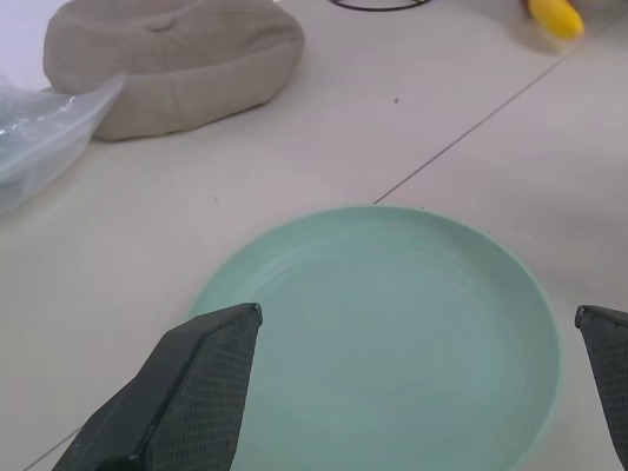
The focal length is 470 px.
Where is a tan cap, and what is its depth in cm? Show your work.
Pixel: (200, 61)
Opposite edges: (44, 69), (295, 69)
Size in the image = 295 - 44 = 251 px
Real size ~ 22.6 cm
Distance = focal length * real size / size in the image = 470 * 22.6 / 251 = 42.3 cm
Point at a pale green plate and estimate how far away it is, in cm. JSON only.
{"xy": [404, 385], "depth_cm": 23.4}
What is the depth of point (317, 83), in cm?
47.4
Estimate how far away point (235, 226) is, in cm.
32.8
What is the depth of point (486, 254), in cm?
28.4
